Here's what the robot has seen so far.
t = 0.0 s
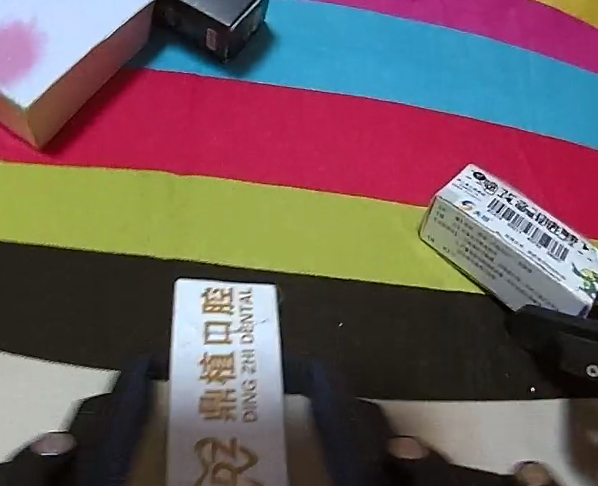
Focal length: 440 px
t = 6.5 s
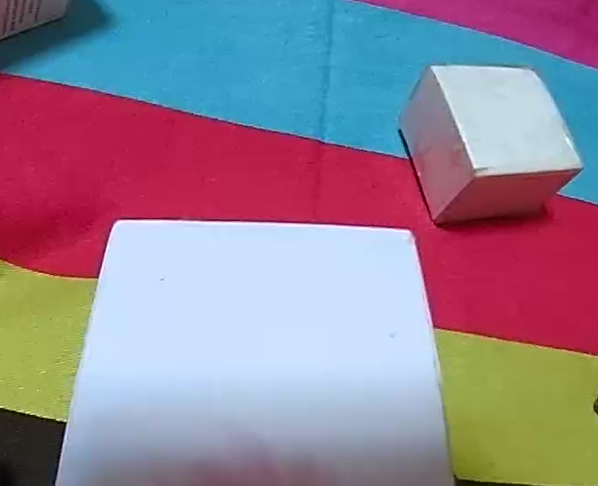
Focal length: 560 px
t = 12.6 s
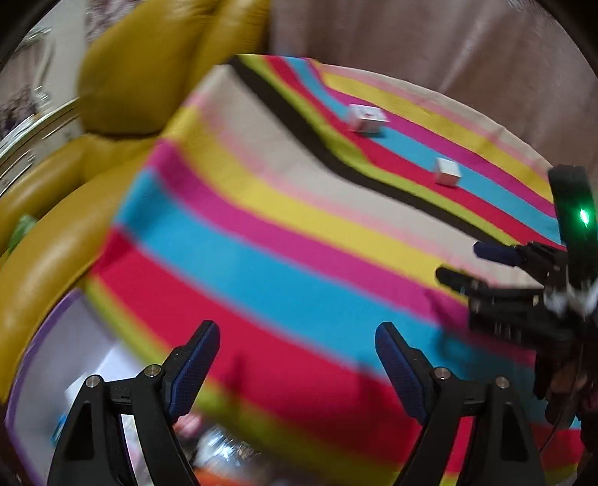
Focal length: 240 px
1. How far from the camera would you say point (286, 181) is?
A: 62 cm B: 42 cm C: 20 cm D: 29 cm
D
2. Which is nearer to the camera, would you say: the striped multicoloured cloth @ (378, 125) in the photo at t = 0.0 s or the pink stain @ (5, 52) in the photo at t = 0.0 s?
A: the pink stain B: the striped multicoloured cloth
A
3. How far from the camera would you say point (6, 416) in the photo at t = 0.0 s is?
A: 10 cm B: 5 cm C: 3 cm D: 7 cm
A
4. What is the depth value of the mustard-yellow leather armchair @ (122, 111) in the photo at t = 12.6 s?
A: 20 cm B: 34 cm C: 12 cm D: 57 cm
B
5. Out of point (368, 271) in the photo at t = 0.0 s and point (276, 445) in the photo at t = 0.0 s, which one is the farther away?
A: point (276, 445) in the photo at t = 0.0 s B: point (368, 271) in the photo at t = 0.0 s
B
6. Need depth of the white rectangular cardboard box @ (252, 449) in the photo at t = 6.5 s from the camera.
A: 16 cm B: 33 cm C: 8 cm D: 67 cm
C
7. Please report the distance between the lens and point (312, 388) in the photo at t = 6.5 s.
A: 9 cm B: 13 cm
A
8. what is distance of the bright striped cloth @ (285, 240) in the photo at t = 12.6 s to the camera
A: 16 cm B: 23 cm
B
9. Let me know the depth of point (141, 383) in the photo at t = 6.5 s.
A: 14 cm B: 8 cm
B
